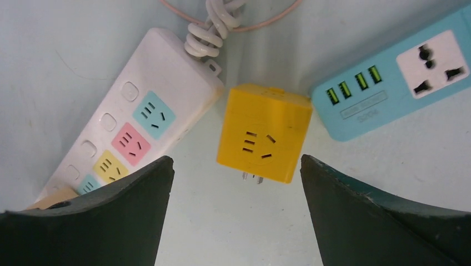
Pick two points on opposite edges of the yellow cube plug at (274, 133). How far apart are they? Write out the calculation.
Physical size ≈ 5.7 cm
Opposite edges: (224, 121), (303, 141)
Size in pixels = √((303 - 224)² + (141 - 121)²) = 81 px
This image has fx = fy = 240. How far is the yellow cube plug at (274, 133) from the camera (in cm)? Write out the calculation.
Distance = focal length · physical size / size in pixels = 240 · 5.7 / 81 = 16.9 cm
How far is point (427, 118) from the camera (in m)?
0.192
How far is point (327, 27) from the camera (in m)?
0.193
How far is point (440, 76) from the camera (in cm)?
15.7
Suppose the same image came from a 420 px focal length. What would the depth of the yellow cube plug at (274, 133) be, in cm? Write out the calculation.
Distance = focal length · physical size / size in pixels = 420 · 5.7 / 81 = 29.6 cm
